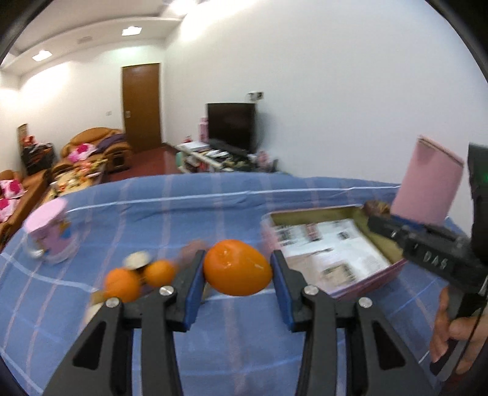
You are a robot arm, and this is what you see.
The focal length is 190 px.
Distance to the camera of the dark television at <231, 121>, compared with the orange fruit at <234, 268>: farther.
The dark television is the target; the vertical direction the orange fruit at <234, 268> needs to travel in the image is up.
